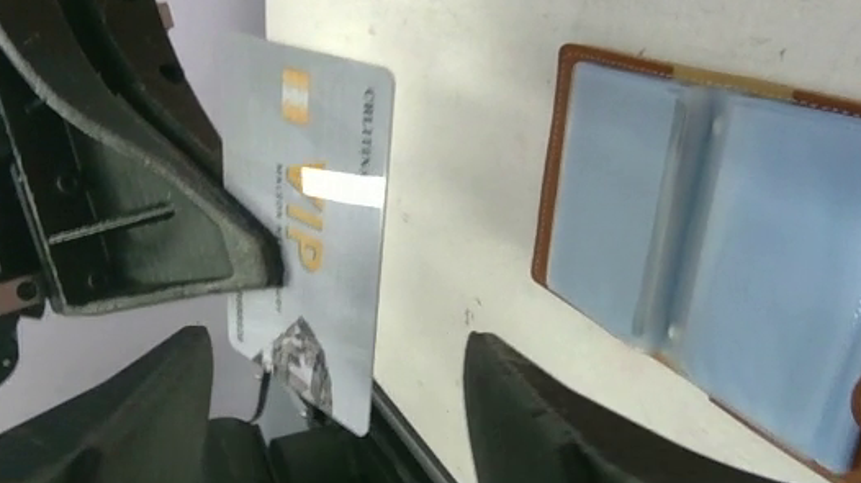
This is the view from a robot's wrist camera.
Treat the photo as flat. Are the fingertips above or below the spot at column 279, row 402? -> Above
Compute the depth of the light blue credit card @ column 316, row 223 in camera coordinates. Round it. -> 0.16 m
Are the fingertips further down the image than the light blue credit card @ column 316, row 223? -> Yep
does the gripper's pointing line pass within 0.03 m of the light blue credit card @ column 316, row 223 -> Yep
